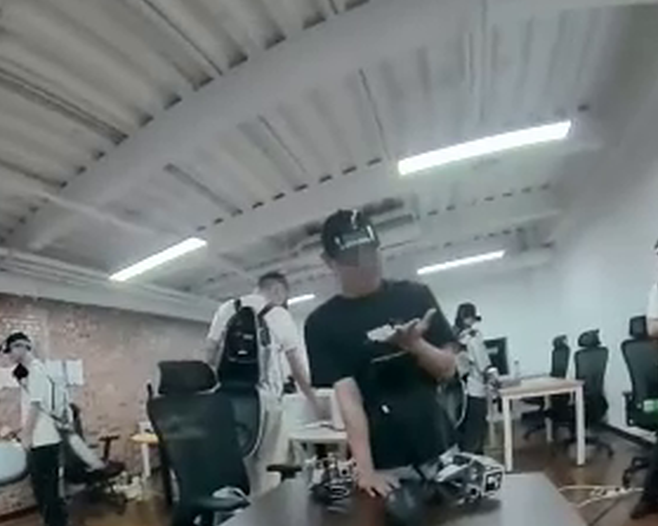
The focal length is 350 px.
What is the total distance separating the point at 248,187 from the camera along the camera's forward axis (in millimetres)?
3535

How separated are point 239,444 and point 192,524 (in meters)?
0.494

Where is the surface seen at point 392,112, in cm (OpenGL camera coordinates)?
(52.3, 115.8, -297.3)

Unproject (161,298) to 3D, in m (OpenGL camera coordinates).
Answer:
(-2.374, -0.429, -4.823)

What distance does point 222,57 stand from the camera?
2.109 metres

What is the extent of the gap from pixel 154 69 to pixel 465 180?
3280 millimetres

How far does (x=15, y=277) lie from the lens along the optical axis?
282.6 centimetres

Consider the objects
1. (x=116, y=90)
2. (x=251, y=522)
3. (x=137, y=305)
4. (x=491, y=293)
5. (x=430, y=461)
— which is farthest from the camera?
(x=491, y=293)

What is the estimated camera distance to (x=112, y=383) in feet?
12.099

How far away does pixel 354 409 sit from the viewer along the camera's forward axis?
1.060 meters

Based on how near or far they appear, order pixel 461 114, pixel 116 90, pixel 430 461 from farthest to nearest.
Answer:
pixel 461 114
pixel 116 90
pixel 430 461

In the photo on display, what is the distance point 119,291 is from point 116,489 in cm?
261.3

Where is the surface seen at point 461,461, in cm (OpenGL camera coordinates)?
(35.6, -45.3, -83.1)

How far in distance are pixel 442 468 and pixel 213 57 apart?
2.332 m

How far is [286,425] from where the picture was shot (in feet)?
7.304

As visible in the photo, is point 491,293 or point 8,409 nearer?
point 8,409

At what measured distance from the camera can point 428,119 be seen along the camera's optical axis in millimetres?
3134

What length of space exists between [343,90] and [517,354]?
4137 mm

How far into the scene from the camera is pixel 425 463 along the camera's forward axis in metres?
1.000

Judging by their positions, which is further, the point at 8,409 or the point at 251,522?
the point at 8,409

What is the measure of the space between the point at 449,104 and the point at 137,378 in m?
4.552

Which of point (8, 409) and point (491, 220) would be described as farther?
point (491, 220)

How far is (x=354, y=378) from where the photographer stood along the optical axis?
43.71 inches
